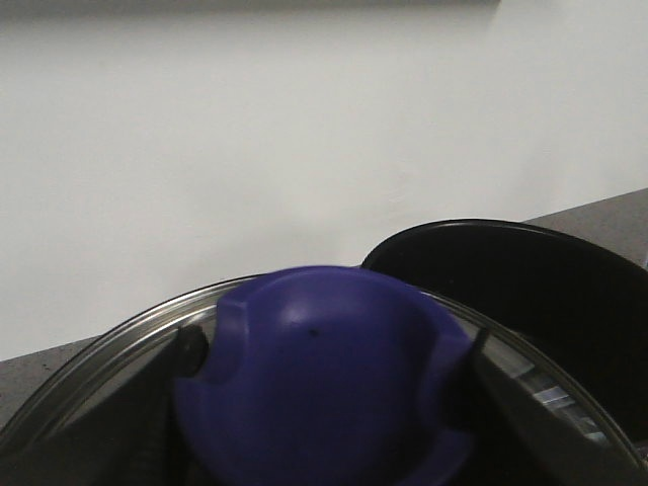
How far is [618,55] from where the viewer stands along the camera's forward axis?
0.563 m

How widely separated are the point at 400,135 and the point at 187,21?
220 millimetres

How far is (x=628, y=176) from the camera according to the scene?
0.681 meters

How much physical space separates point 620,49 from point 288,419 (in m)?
0.614

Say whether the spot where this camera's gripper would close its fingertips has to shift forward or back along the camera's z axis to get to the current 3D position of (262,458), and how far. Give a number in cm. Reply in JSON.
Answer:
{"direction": "back", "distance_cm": 2.3}

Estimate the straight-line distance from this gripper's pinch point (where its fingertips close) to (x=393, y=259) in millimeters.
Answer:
207

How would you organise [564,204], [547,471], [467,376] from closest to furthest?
[547,471], [467,376], [564,204]

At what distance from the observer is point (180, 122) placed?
38.6cm

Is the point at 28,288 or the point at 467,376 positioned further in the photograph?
the point at 28,288

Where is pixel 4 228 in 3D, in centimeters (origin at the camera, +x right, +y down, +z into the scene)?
(-23.3, 0.4, 36.7)

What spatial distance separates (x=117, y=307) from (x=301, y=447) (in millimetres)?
384

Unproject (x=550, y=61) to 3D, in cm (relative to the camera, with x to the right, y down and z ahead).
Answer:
(23.4, -16.8, 52.3)

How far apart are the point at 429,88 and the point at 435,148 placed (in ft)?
0.211

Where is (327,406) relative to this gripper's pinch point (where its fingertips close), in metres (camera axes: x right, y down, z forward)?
(0.001, 0.005, -0.013)

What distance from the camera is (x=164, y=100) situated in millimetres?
373

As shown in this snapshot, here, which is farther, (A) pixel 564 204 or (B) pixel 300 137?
(A) pixel 564 204

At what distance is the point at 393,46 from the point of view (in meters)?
0.436

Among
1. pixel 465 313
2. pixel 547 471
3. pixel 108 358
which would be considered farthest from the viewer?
pixel 465 313

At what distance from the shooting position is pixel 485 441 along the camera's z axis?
91mm

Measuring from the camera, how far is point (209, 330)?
17.7 centimetres

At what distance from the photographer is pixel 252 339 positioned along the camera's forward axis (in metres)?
0.107

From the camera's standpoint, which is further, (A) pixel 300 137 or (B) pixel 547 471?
(A) pixel 300 137

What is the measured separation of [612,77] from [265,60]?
0.418 meters

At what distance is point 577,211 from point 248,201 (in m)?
0.453

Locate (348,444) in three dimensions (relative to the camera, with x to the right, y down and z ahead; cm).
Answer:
(0.5, 4.3, 9.8)

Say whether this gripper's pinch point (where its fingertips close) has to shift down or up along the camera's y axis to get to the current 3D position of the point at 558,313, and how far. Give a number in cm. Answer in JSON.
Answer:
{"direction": "down", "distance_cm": 2.7}

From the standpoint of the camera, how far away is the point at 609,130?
61.6cm
